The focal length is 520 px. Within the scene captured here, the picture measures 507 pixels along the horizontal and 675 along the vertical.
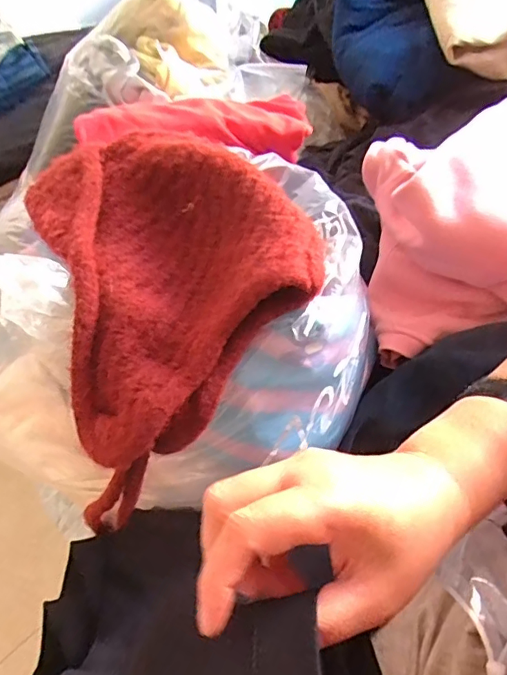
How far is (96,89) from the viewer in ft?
2.10

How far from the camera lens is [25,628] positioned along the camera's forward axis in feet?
3.41

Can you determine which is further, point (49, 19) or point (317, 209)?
point (49, 19)

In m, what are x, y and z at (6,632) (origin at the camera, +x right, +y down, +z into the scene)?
(-0.494, 0.591, 1.032)

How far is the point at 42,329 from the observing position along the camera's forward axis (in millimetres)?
393

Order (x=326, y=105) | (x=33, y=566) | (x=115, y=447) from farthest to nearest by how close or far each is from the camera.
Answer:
(x=33, y=566), (x=326, y=105), (x=115, y=447)

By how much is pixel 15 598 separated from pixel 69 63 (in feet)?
3.32

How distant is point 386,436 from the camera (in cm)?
51.8

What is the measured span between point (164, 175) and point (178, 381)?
178mm

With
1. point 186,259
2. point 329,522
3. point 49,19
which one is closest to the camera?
point 329,522

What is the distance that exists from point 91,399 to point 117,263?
109 millimetres

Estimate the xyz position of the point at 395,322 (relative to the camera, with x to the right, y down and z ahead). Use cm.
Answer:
(14.4, -1.5, 52.5)

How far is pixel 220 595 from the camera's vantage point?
0.21m

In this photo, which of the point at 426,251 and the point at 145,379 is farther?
the point at 426,251

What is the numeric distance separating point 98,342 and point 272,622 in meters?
0.24

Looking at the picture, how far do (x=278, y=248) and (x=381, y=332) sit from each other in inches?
7.81

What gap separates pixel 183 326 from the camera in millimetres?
403

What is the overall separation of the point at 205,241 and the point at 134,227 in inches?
2.44

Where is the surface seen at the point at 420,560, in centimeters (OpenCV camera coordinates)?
(7.6, 10.1, 23.4)

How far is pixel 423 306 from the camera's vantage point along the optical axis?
1.776ft

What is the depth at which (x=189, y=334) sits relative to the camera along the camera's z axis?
401 millimetres

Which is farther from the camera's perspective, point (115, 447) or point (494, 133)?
point (494, 133)

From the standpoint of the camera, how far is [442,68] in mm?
602
